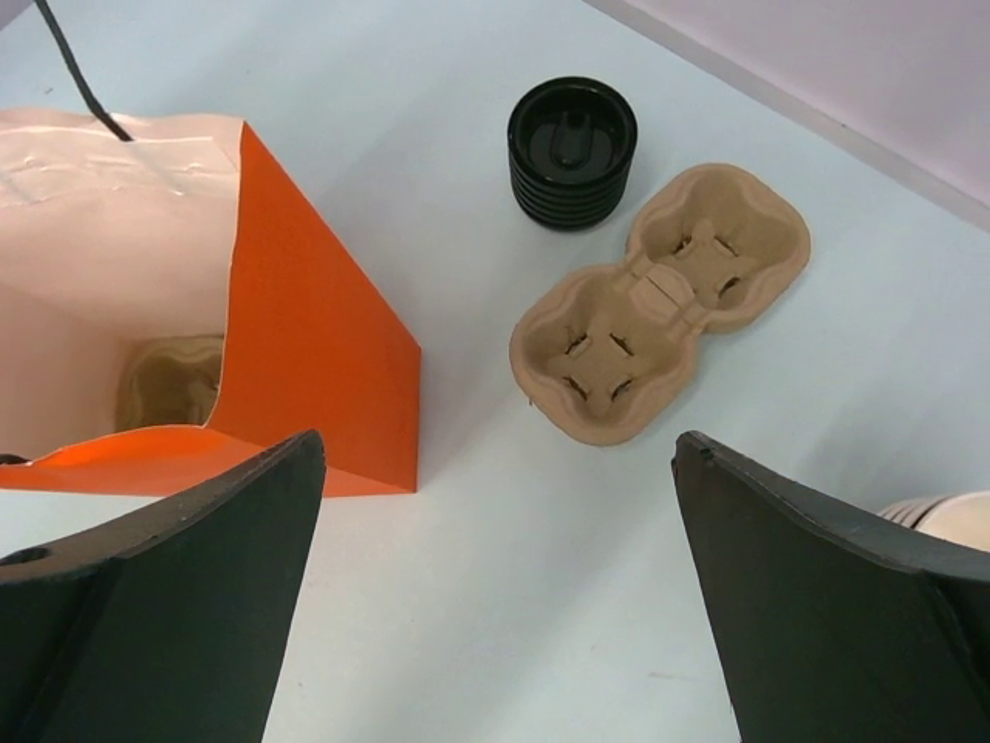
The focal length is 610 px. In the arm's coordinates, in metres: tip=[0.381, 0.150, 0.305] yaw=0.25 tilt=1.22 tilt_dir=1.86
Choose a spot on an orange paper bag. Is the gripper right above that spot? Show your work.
Orange paper bag: at (174, 232)
Where the gripper would land: (538, 534)
Error right in the picture ≈ -0.174 m
Error up in the picture ≈ 0.133 m
Picture right, in the arm's axes = (cos(yaw), sin(yaw)) = (cos(0.25), sin(0.25)) = (0.969, 0.247)
Picture up, in the arm's axes = (-sin(yaw), cos(yaw)) = (-0.247, 0.969)
Move = error right × picture right + error up × picture up = -0.174 × (0.969, 0.247) + 0.133 × (-0.247, 0.969) = (-0.201, 0.086) m
Target = tip + move = (0.381, 0.150) + (-0.201, 0.086) = (0.180, 0.236) m
Distance to move = √((-0.201)² + 0.086²) = 0.219 m
Lined up (within 0.02 m)? 0.219 ≥ 0.02, so no
